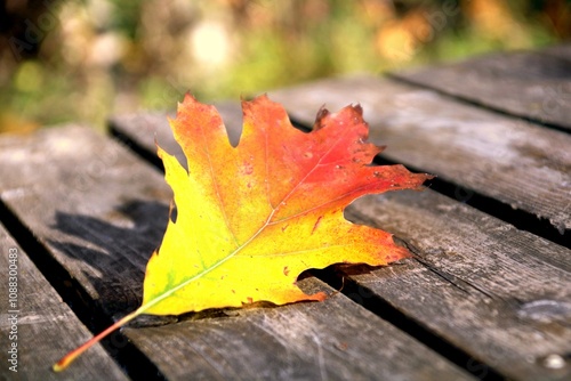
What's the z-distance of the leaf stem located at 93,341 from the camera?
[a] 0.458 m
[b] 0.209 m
a
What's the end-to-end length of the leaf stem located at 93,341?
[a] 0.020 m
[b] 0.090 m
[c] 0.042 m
c
